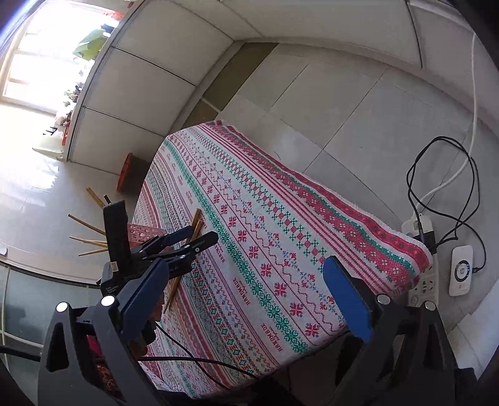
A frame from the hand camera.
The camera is 17.5 cm above the work surface.
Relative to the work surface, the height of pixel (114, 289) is 14.2 cm.
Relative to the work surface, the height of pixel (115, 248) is 14.1 cm.
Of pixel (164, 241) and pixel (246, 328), pixel (246, 328) is lower.
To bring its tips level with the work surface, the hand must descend 7.6 cm.
